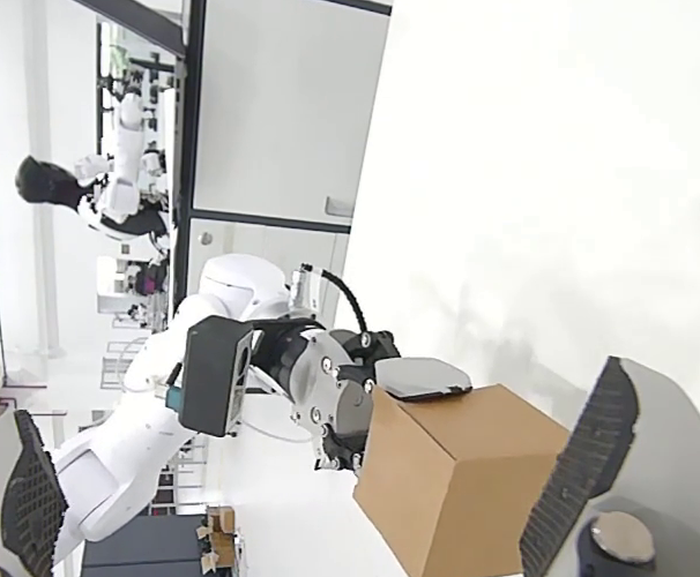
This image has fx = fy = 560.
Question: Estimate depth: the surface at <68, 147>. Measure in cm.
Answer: 613.2 cm

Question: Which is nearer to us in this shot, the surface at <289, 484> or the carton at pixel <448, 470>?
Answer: The carton at pixel <448, 470>

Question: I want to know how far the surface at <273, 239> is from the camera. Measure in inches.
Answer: 40.5 in

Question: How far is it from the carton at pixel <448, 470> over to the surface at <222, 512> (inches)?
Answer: 196.0 in

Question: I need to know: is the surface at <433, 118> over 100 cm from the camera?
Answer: No

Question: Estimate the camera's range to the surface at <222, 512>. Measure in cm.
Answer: 467.1 cm

